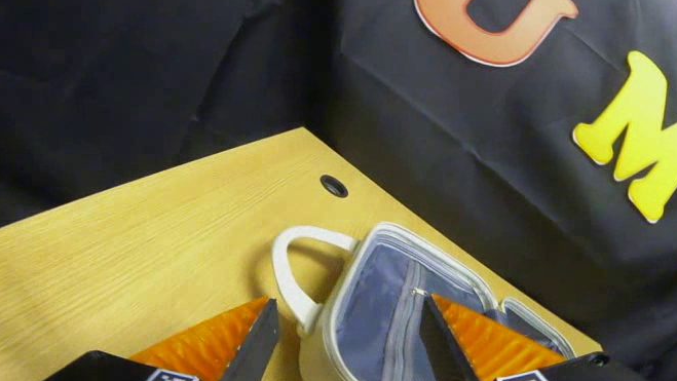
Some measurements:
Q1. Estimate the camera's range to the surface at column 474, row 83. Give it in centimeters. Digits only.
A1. 53.2

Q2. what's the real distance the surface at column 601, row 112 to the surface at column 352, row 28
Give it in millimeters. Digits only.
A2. 529

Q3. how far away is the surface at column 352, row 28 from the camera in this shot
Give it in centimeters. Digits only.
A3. 53.6

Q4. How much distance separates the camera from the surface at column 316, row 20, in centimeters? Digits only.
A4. 53.8

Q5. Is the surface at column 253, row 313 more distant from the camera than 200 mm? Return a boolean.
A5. false

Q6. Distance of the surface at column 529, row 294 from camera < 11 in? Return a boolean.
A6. false

